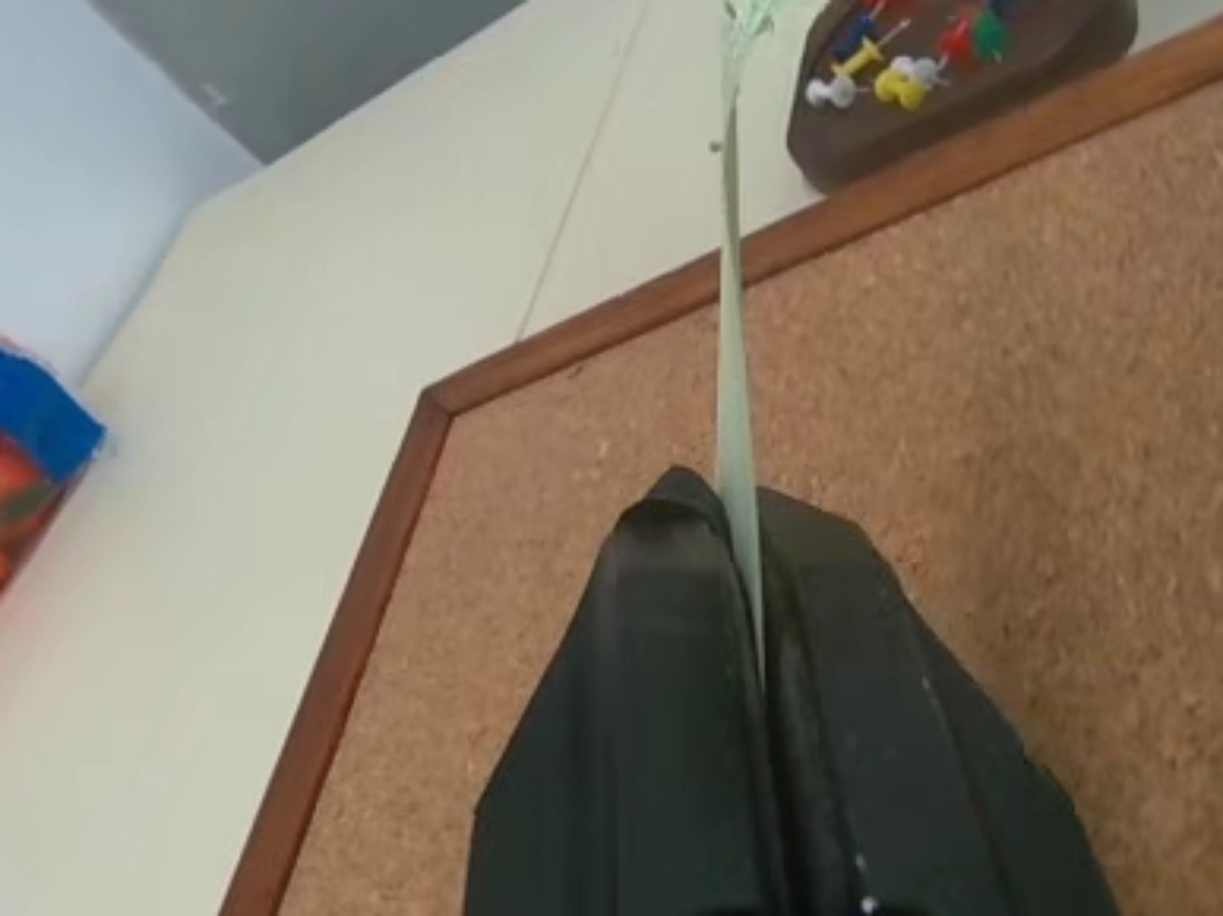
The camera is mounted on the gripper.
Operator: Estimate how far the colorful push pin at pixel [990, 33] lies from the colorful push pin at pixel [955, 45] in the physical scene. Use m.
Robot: roughly 0.010 m
